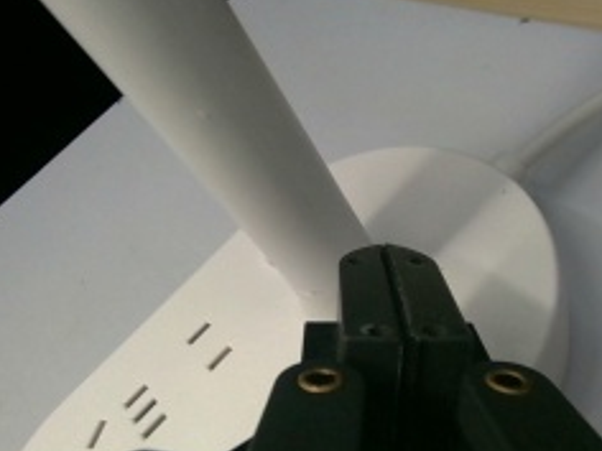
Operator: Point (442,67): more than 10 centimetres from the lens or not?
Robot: yes
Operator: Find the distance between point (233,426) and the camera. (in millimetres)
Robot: The depth is 135 millimetres.
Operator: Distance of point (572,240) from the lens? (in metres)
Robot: Its depth is about 0.159 metres.
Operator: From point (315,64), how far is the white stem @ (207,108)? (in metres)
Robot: Around 0.200 metres.
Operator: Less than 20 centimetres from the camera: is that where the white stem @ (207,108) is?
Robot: yes
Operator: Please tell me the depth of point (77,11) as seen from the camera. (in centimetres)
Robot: Approximately 7.8 centimetres.
